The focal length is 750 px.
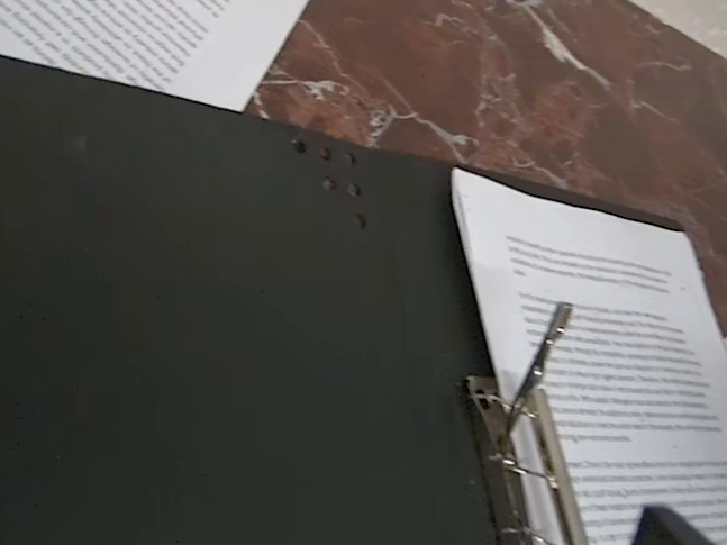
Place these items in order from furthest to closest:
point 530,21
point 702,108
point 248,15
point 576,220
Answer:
1. point 702,108
2. point 530,21
3. point 576,220
4. point 248,15

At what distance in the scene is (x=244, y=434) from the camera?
0.913 feet

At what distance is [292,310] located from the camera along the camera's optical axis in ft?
1.017

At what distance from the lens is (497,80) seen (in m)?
0.472

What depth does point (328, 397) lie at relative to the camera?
0.307 m

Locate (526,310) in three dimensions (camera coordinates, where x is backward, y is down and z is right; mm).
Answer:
(-395, 13, 76)

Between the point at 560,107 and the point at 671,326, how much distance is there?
13.8 cm

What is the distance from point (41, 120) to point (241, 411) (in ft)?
0.407

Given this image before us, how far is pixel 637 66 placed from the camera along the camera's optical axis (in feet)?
1.968

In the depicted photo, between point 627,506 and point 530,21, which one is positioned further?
point 530,21

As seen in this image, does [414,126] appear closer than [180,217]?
No

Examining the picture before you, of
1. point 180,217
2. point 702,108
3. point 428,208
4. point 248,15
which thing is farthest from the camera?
point 702,108

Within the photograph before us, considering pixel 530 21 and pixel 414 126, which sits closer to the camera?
pixel 414 126

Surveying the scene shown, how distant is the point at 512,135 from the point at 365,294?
0.173 meters

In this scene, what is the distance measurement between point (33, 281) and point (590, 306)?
29.4cm

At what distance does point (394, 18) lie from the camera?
0.431 m

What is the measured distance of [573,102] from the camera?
1.698 ft

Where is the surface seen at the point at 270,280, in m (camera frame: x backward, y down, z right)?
(-0.308, 0.001, -0.039)

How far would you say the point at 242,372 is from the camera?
0.937ft

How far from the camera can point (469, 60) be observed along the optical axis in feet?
1.514

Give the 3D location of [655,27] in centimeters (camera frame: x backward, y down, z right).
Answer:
(-64.8, -19.6, 24.0)

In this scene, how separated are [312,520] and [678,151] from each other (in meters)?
0.416

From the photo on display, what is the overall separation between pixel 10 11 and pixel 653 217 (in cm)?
40.5
